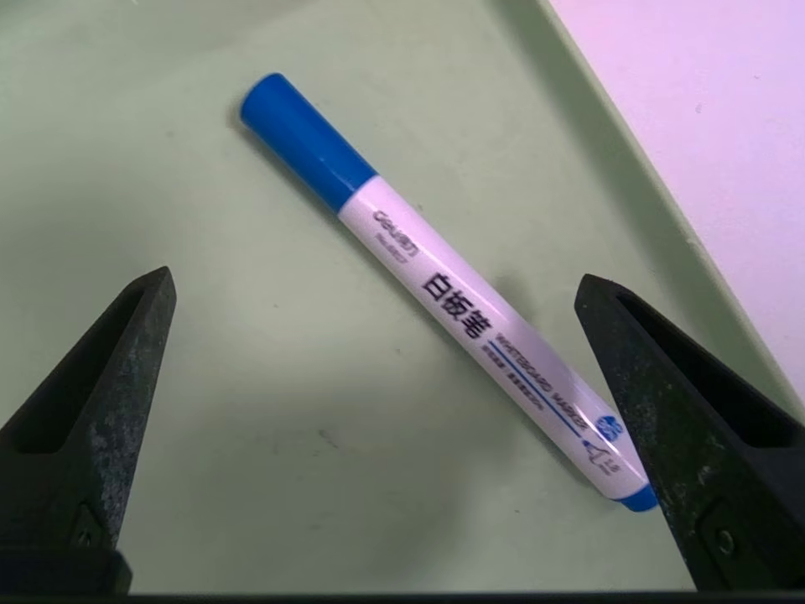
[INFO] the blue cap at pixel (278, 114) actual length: 0.037 meters
